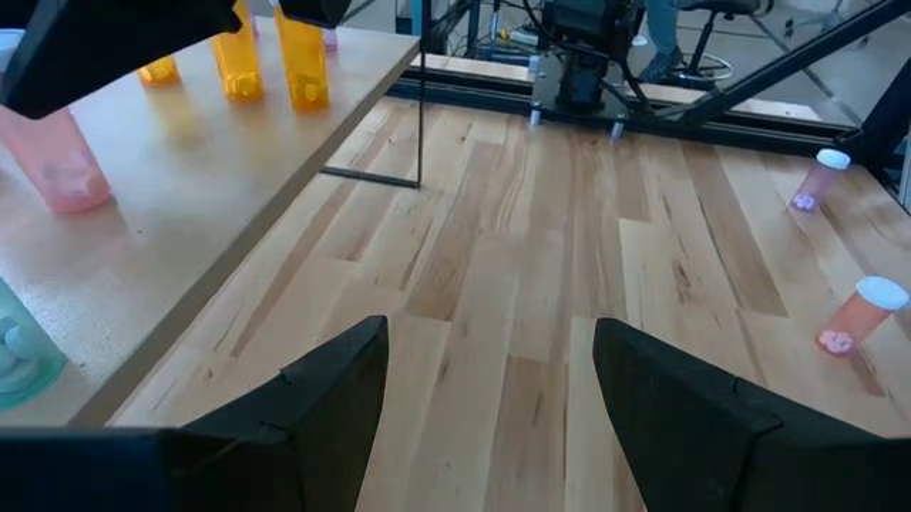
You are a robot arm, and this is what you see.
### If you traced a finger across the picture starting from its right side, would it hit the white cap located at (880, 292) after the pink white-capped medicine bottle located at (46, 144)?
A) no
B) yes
A

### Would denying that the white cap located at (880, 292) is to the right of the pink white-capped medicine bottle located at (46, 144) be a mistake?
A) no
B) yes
B

